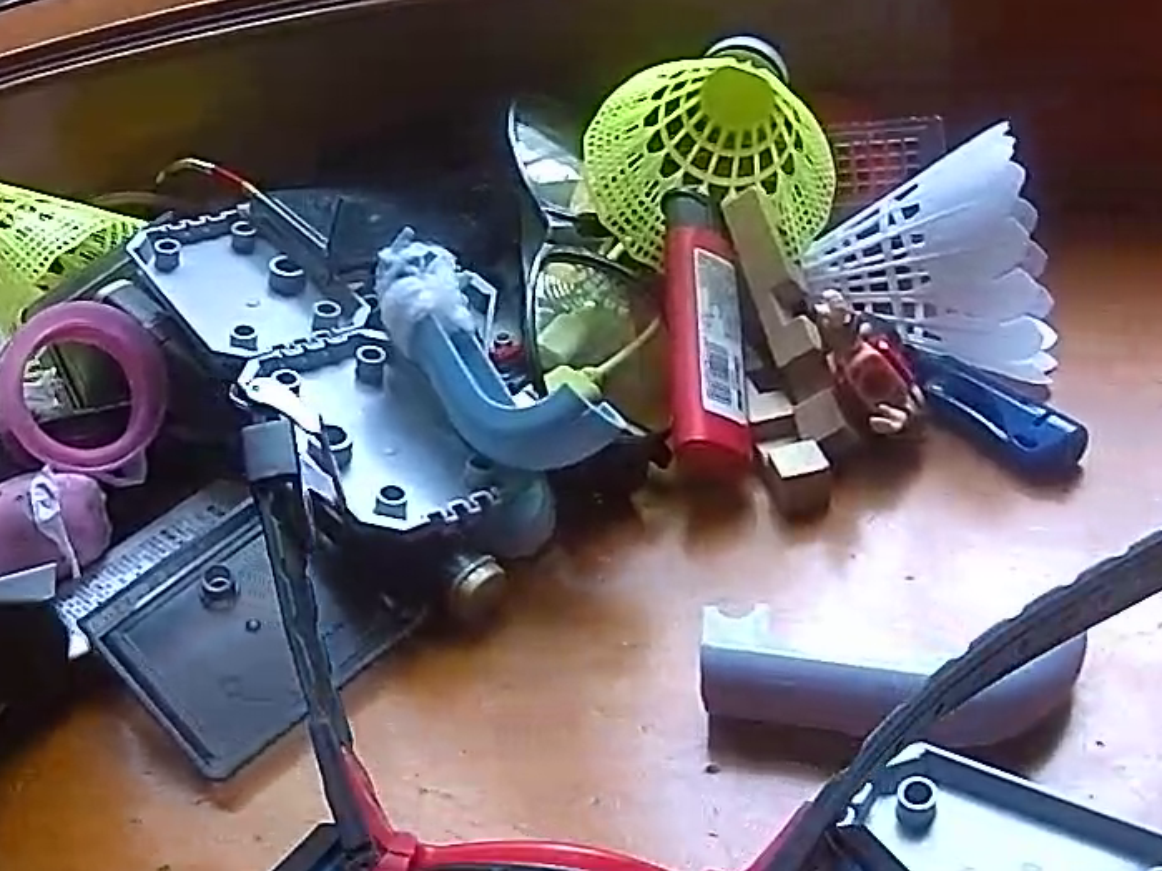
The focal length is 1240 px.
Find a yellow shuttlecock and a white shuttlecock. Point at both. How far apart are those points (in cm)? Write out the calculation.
Yellow shuttlecock: at (715, 122), depth ≈ 29.6 cm
White shuttlecock: at (936, 256), depth ≈ 28.3 cm
Difference across the image ≈ 6.3 cm
Depth difference = 29.6 - 28.3 = 1.3 cm
Total distance = sqrt(difference across the image^2 + depth difference^2) = sqrt(6.3^2 + 1.3^2) = 6.4 cm
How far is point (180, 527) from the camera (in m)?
0.300
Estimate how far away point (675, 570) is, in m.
0.268
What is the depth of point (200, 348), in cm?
28.3
